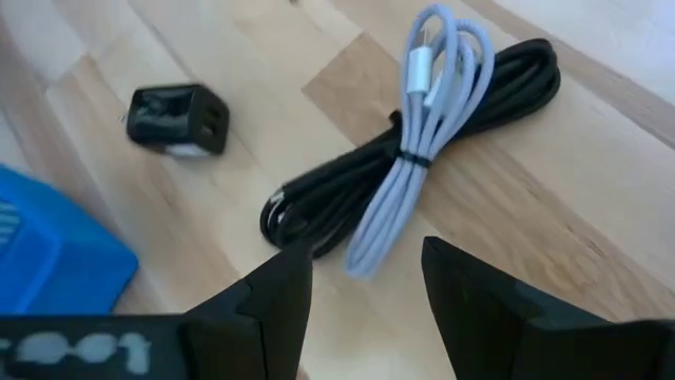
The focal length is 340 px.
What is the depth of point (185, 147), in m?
0.17
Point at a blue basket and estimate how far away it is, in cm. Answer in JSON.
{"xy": [69, 265], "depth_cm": 14.2}
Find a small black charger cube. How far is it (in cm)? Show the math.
Location: (179, 114)
Endpoints: (178, 86), (178, 155)
Apparent size = 155 - 86 = 69 px
Real size ≈ 3.6 cm
Depth = focal length · real size / apparent size = 340 · 3.6 / 69 = 17.7 cm
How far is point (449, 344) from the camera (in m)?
0.09
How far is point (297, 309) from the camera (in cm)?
8.3
